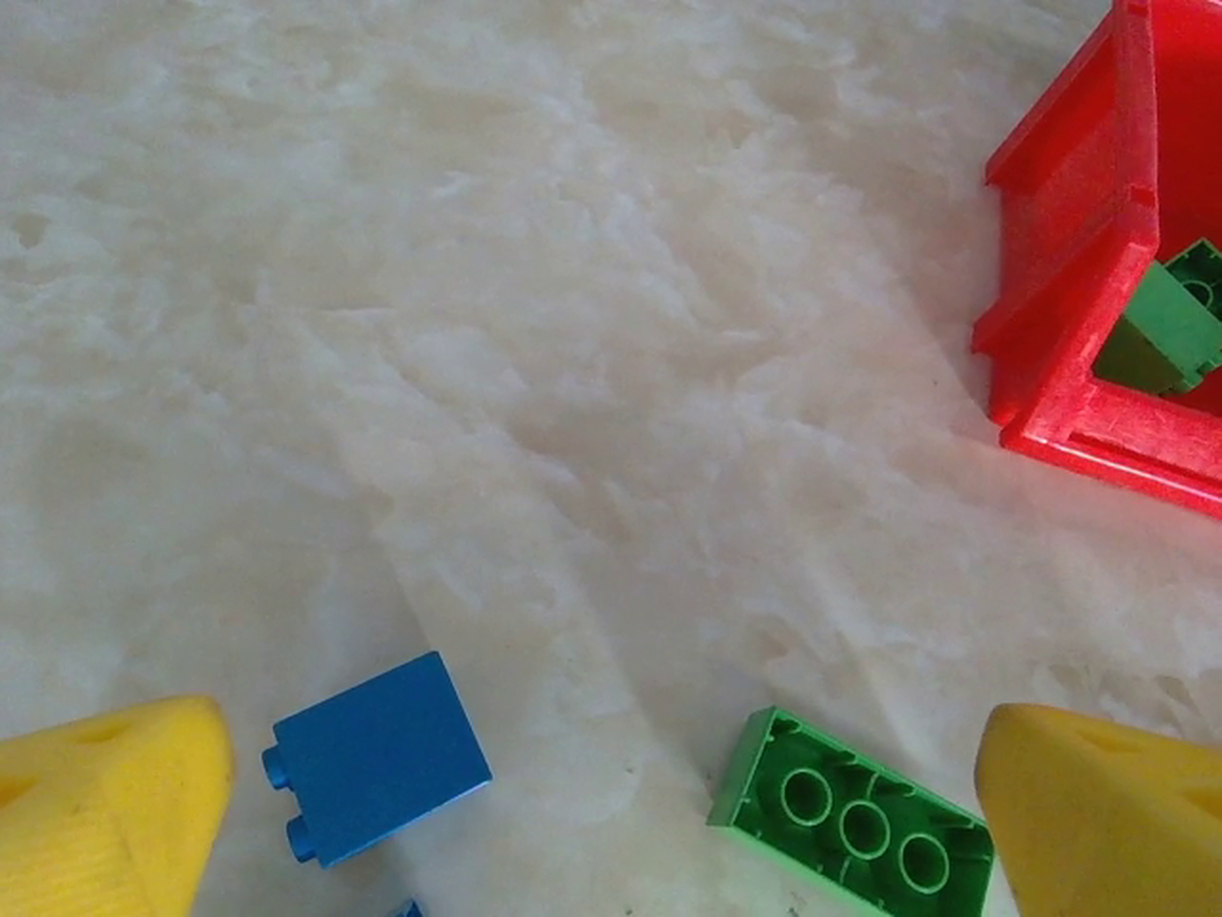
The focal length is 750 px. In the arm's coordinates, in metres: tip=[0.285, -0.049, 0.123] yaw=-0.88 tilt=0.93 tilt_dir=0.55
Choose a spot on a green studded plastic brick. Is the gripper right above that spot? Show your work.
Green studded plastic brick: pixel (799, 793)
Going straight down, the gripper lands at: (517, 788)
Gap right in the image ≈ 0.068 m
Gap up in the image ≈ -0.001 m
Image right, in the arm's axes = (cos(yaw), sin(yaw)) = (cos(-0.88), sin(-0.88)) = (0.637, -0.771)
Image up, in the arm's axes = (-sin(yaw), cos(yaw)) = (0.771, 0.637)
Move = gap right × image right + gap up × image up = 0.068 × (0.637, -0.771) + (-0.001) × (0.771, 0.637) = (0.043, -0.053) m
New position = tip + move = (0.285, -0.049) + (0.043, -0.053) = (0.328, -0.102) m
Length of the move = √(0.043² + (-0.053)²) = 0.068 m
Lined up (within 0.02 m)? 0.068 ≥ 0.02, so no
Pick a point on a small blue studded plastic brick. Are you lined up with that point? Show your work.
Small blue studded plastic brick: pixel (384, 753)
Going straight down, the gripper lands at: (517, 788)
Gap right in the image ≈ -0.032 m
Gap up in the image ≈ 0.005 m
Image right, in the arm's axes = (cos(yaw), sin(yaw)) = (cos(-0.88), sin(-0.88)) = (0.637, -0.771)
Image up, in the arm's axes = (-sin(yaw), cos(yaw)) = (0.771, 0.637)
Move = gap right × image right + gap up × image up = -0.032 × (0.637, -0.771) + 0.005 × (0.771, 0.637) = (-0.017, 0.028) m
New position = tip + move = (0.285, -0.049) + (-0.017, 0.028) = (0.268, -0.021) m
Length of the move = √((-0.017)² + 0.028²) = 0.033 m
Lined up (within 0.02 m)? 0.033 ≥ 0.02, so no
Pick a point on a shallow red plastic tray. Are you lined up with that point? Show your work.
Shallow red plastic tray: pixel (1110, 170)
Going straight down, the gripper lands at: (517, 788)
Gap right in the image ≈ 0.165 m
Gap up in the image ≈ 0.174 m
Image right, in the arm's axes = (cos(yaw), sin(yaw)) = (cos(-0.88), sin(-0.88)) = (0.637, -0.771)
Image up, in the arm's axes = (-sin(yaw), cos(yaw)) = (0.771, 0.637)
Move = gap right × image right + gap up × image up = 0.165 × (0.637, -0.771) + 0.174 × (0.771, 0.637) = (0.239, -0.016) m
New position = tip + move = (0.285, -0.049) + (0.239, -0.016) = (0.524, -0.065) m
Length of the move = √(0.239² + (-0.016)²) = 0.240 m
Lined up (within 0.02 m)? 0.240 ≥ 0.02, so no
